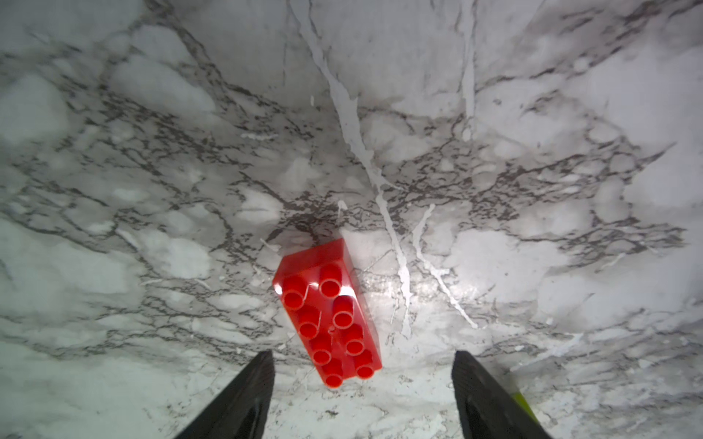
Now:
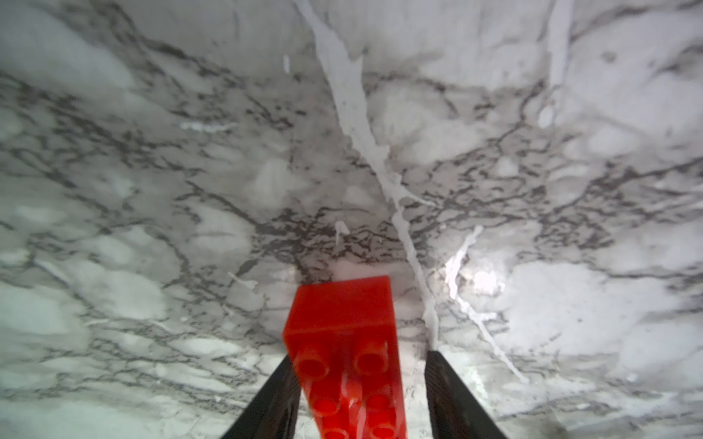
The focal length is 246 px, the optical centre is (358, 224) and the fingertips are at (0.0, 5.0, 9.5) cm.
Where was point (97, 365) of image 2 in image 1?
[144, 321]
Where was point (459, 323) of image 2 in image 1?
[424, 278]
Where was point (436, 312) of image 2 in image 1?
[407, 269]
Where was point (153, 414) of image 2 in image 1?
[181, 368]
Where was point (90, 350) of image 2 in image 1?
[141, 307]
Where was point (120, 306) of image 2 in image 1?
[174, 267]
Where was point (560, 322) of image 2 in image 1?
[493, 275]
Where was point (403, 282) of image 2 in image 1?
[384, 245]
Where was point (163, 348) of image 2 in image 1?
[201, 304]
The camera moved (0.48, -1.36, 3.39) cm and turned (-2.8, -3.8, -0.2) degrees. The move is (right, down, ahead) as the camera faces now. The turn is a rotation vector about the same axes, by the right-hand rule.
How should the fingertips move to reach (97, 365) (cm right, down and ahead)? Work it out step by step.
Match in image 1: (144, 321)
Lens distortion: small
Without the rotation = (144, 321) rotated by (2.8, 3.8, 0.2) degrees = (174, 302)
Disparity in x = 174 - 97 = 77 px
Pixels from centre = 174 - 358 = -184 px
Depth = (focal length · move right - pixels from centre · move ahead) / disparity = (246 · 0.48 - (-184) · 3.39) / 77 = (118.08 - (-623.76)) / 77 = 741.84 / 77 = 9.6 cm
Right of the camera ≈ -10.3 cm
Down from the camera ≈ 5.2 cm
Offset = (right, down, depth) - fingertips = (-10.3, 5.2, 9.6) - (0.0, 5.0, 9.5) = (-10.3, 0.2, 0.1) cm
Is that point where the fingertips would close? no
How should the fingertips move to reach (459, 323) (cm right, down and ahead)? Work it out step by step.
Match in image 1: (424, 278)
Lens distortion: small
Without the rotation = (424, 278) rotated by (2.8, 3.8, 0.2) degrees = (441, 267)
Disparity in y = 267 - 323 = -56 px
Pixels from centre = 267 - 224 = 43 px
Depth = (focal length · move down - pixels from centre · move ahead) / disparity = (246 · (-1.36) - 43 · 3.39) / (-56) = (-334.56 - 145.77) / (-56) = -480.33 / (-56) = 8.6 cm
Right of the camera ≈ 3.5 cm
Down from the camera ≈ 3.3 cm
Offset = (right, down, depth) - fingertips = (3.5, 3.3, 8.6) - (0.0, 5.0, 9.5) = (3.5, -1.7, -0.9) cm
Is that point where the fingertips would close? no
